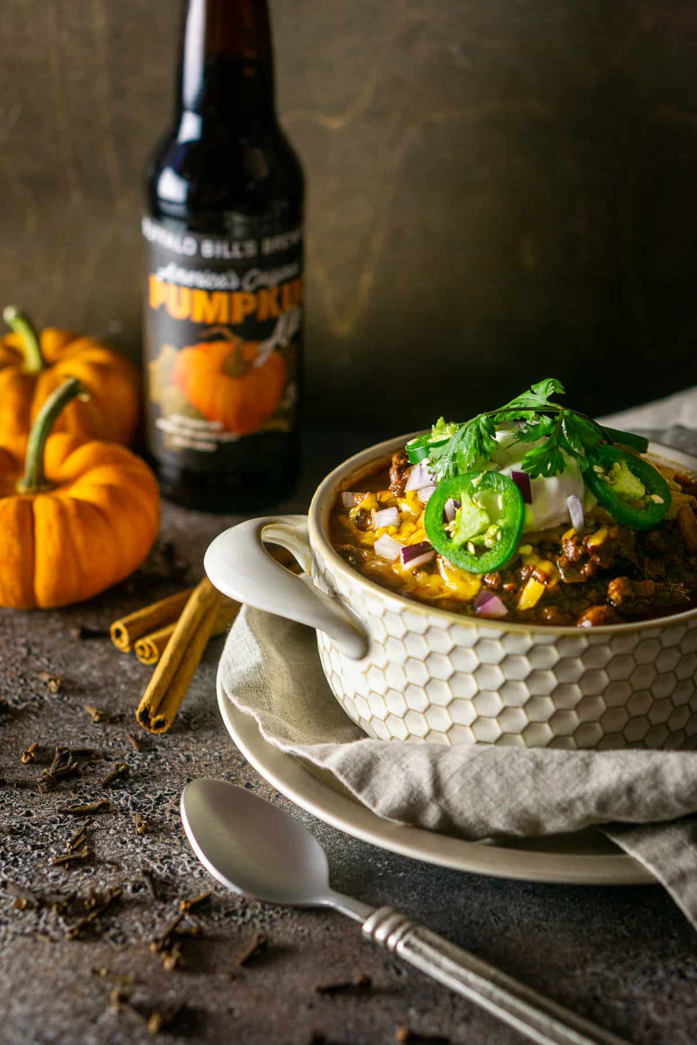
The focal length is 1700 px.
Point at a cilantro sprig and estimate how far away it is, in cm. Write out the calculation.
Location: (532, 429)
Opposite edges: (430, 454), (601, 425)
Size in pixels = sqrt((601 - 430)^2 + (454 - 425)^2) = 173 px
Real size: about 6.6 cm
Distance = focal length * real size / size in pixels = 1700 * 6.6 / 173 = 64.9 cm
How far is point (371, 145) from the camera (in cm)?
97.5
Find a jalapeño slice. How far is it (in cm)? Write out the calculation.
Location: (477, 521)
Opposite edges: (455, 564), (499, 472)
Size in pixels = sqrt((499 - 455)^2 + (564 - 472)^2) = 102 px
Real size: about 3.8 cm
Distance = focal length * real size / size in pixels = 1700 * 3.8 / 102 = 63.3 cm
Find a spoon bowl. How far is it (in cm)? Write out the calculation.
Location: (258, 849)
Opposite edges: (183, 794), (363, 919)
Size in pixels = sqrt((363 - 183)^2 + (919 - 794)^2) = 219 px
Real size: about 7.9 cm
Distance = focal length * real size / size in pixels = 1700 * 7.9 / 219 = 61.3 cm
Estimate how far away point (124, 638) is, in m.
0.77
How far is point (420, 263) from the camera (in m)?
1.01
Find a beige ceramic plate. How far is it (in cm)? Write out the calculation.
Location: (427, 843)
Opposite edges: (230, 734), (653, 881)
Size in pixels = sqrt((653 - 230)^2 + (881 - 734)^2) = 448 px
Real size: about 15.5 cm
Distance = focal length * real size / size in pixels = 1700 * 15.5 / 448 = 58.8 cm
